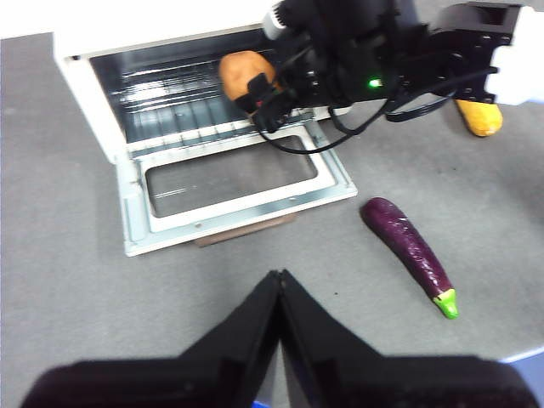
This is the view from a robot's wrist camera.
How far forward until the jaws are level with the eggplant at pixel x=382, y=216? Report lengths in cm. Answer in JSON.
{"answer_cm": 34.4}
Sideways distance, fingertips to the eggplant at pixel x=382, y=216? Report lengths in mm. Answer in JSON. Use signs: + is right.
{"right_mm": 130}
